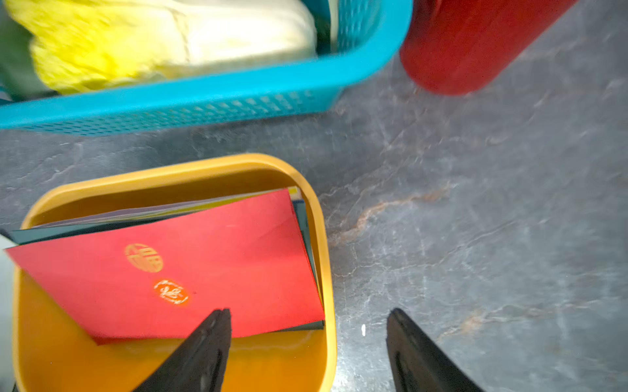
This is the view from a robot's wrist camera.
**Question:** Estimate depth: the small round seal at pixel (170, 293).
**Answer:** The small round seal at pixel (170, 293) sits 16.5 cm from the camera.

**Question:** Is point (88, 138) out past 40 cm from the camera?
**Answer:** No

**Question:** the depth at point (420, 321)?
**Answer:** The range from the camera to point (420, 321) is 18.3 cm.

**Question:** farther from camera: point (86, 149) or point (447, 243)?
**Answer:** Of the pair point (86, 149) and point (447, 243), the one farther out is point (86, 149).

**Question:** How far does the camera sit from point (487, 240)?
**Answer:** Relative to the camera, point (487, 240) sits at a depth of 18.0 cm.

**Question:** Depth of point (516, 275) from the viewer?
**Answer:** The distance between the camera and point (516, 275) comes out to 17.4 cm.

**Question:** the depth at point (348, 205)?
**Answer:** The depth of point (348, 205) is 20.0 cm.

